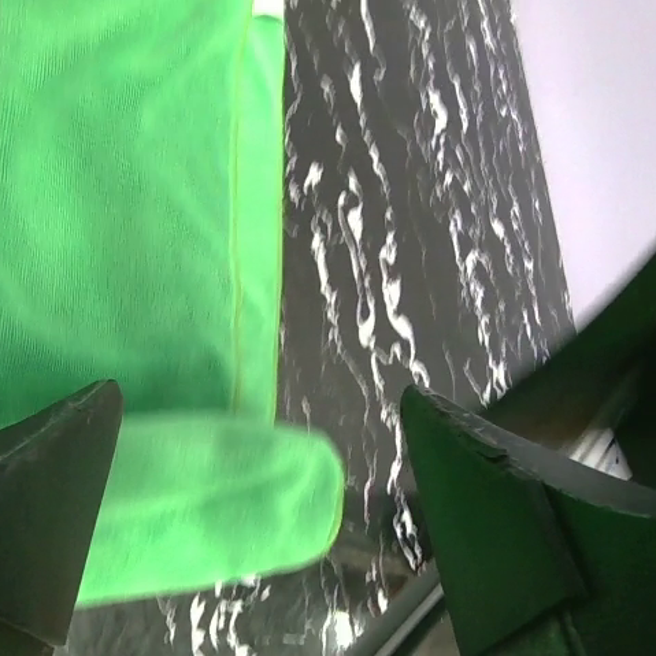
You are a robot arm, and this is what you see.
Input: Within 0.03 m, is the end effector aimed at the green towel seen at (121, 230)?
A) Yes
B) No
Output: B
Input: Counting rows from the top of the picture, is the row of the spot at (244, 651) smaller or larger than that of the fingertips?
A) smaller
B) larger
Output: B
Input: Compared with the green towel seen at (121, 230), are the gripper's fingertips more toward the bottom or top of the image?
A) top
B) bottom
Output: B
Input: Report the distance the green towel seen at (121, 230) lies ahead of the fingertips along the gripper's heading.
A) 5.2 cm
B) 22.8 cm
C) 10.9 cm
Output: C
